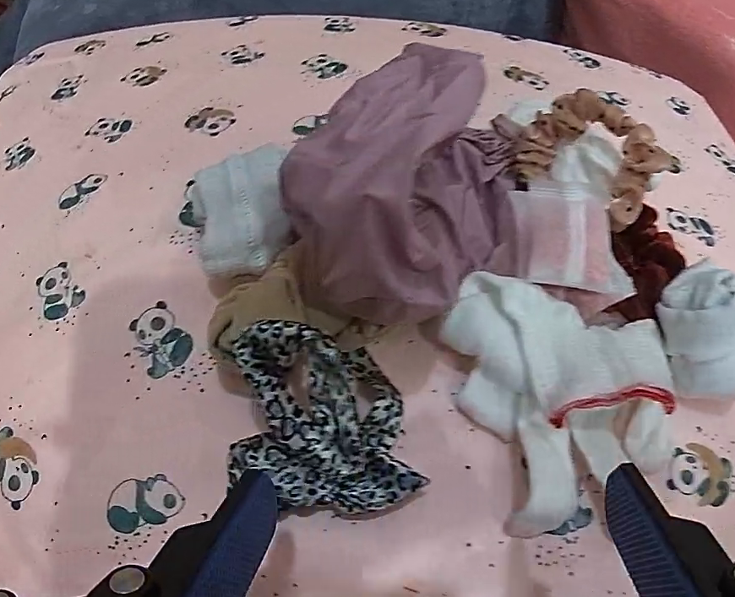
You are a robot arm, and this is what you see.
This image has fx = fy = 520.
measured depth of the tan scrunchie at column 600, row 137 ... 0.224 metres
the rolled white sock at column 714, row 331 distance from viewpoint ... 0.180 metres
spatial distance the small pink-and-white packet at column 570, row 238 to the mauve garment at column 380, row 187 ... 0.107 metres
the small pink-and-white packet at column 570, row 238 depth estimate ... 0.196 metres
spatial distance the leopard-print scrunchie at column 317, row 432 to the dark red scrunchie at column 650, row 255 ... 0.179 metres
